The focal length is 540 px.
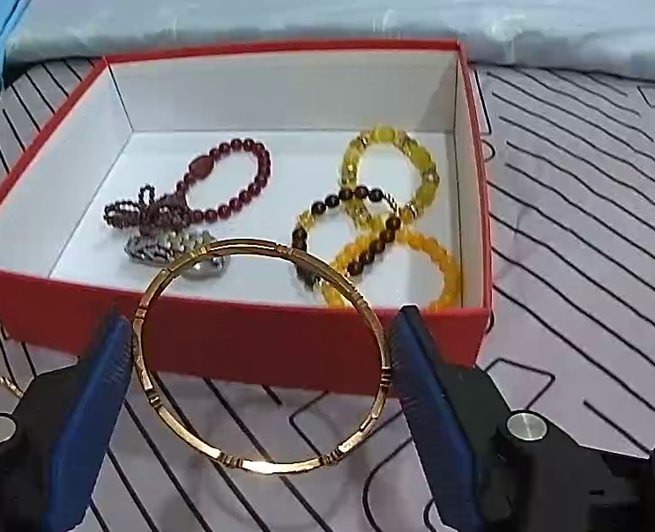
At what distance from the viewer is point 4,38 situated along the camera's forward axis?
42.8cm

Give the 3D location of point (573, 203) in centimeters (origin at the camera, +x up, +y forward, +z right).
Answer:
(3.1, 28.0, 13.7)

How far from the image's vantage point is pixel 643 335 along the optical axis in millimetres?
226

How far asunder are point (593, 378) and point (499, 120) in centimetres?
18.3

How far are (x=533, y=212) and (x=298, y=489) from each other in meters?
0.183

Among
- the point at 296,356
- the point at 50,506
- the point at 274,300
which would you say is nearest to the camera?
the point at 50,506

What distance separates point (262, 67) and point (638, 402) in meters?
0.272

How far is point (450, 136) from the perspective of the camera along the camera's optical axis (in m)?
0.325

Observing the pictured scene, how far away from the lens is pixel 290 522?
19.6 centimetres

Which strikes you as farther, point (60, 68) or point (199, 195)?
point (60, 68)

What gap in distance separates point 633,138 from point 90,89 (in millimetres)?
348

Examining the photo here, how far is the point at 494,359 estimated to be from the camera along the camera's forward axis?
23.1 cm

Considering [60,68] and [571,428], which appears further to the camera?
[60,68]

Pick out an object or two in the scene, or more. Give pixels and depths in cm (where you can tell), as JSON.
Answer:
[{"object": "dark red bead bracelet", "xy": [233, 173]}, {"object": "red box", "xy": [224, 353], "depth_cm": 21.3}, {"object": "gold bangle", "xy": [259, 463]}]

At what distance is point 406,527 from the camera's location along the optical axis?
191 millimetres

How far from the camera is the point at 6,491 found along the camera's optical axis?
6.5 centimetres

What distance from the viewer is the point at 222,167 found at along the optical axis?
0.326 m

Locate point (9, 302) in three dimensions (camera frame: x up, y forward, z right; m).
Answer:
(-0.021, 0.218, -0.142)
